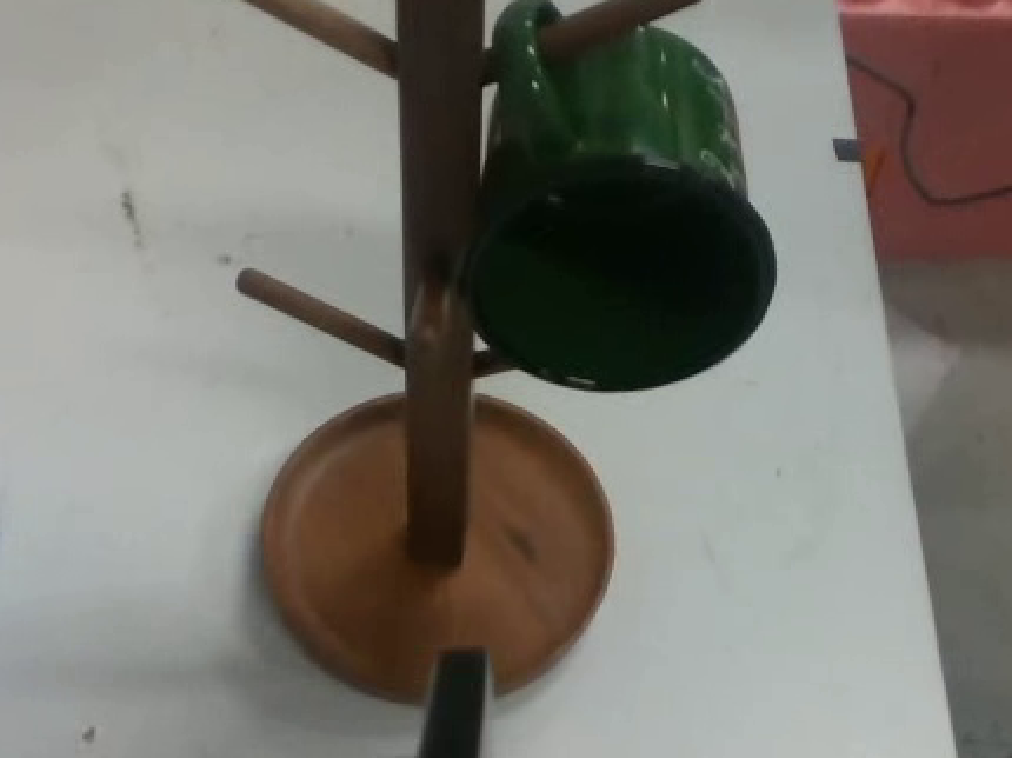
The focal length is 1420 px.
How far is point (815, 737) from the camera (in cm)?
57.4
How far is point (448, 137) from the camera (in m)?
0.397
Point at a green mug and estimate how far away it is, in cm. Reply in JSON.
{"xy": [620, 264], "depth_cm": 45.5}
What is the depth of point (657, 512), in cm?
63.1
